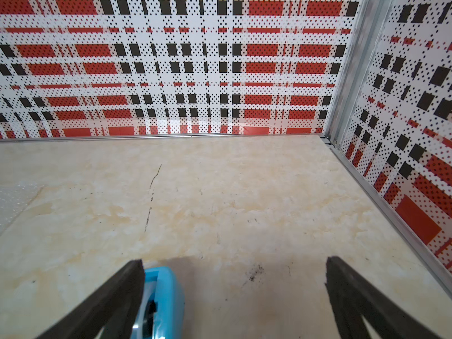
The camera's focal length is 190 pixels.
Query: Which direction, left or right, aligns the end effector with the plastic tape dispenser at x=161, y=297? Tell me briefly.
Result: Easy: left.
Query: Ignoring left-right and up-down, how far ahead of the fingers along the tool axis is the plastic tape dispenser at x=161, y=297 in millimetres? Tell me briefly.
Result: Around 35 millimetres forward.
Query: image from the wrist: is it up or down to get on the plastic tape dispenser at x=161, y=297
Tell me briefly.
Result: That's a move down.
